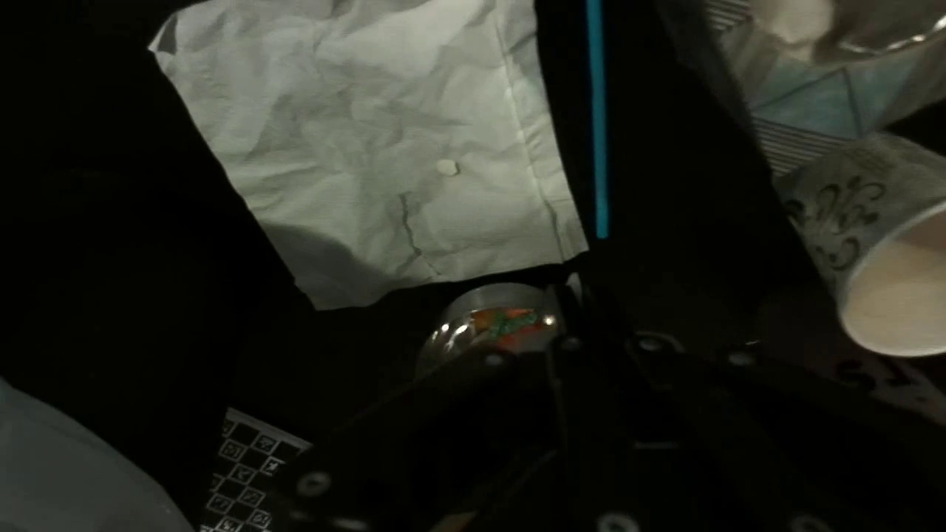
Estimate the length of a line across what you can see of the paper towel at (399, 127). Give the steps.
True span ≈ 19.8 cm
Edge pixels: (223, 166), (546, 96)
Apparent span = √((546 - 223)² + (166 - 96)²) = 330 px
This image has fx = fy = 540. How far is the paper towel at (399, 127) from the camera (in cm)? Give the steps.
Depth = focal length · true span / apparent span = 540 · 19.8 / 330 = 32.4 cm
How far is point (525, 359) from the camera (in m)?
0.129
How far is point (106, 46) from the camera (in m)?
0.292
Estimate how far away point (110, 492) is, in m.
0.195
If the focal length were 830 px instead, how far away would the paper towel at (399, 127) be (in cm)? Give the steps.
Depth = focal length · true span / apparent span = 830 · 19.8 / 330 = 49.8 cm
